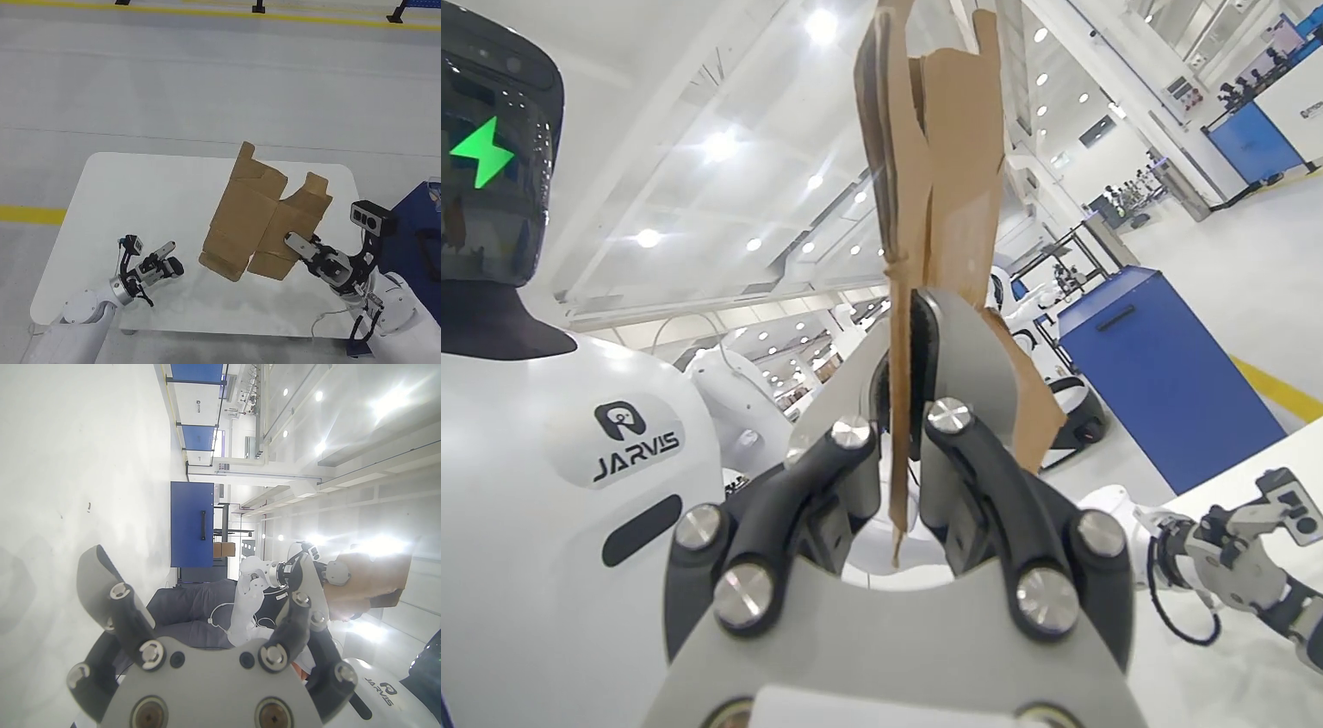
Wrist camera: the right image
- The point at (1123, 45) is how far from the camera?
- 353.5 centimeters
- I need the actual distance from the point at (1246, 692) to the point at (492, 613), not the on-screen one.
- 59.7 centimeters
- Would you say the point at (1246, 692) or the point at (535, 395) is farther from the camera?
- the point at (1246, 692)
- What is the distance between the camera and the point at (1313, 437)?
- 58.1 centimeters
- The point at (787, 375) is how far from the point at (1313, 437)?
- 581.7 centimeters
